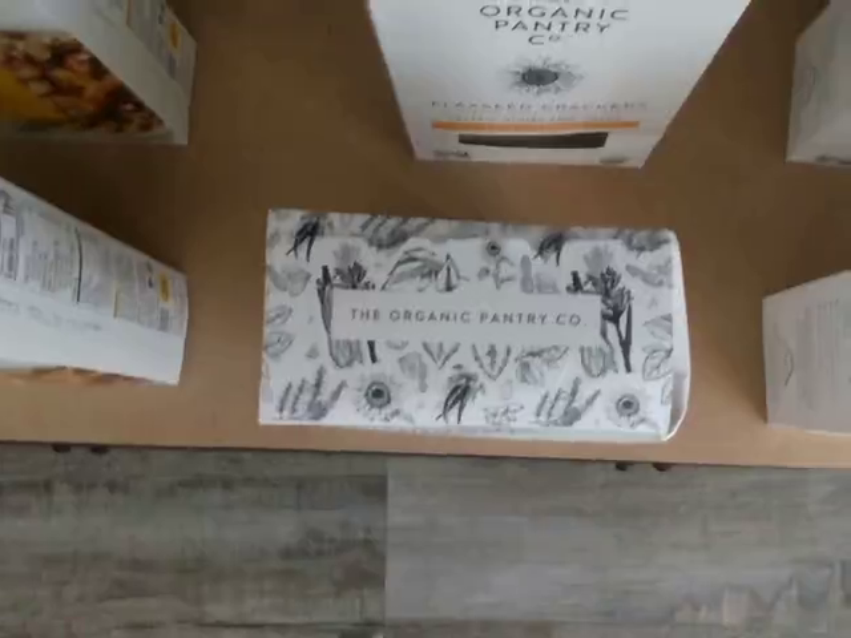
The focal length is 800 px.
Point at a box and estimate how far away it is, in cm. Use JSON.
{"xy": [503, 80], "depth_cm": 31.2}
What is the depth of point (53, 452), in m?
0.491
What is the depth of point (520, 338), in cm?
22.5
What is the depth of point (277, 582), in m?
0.476
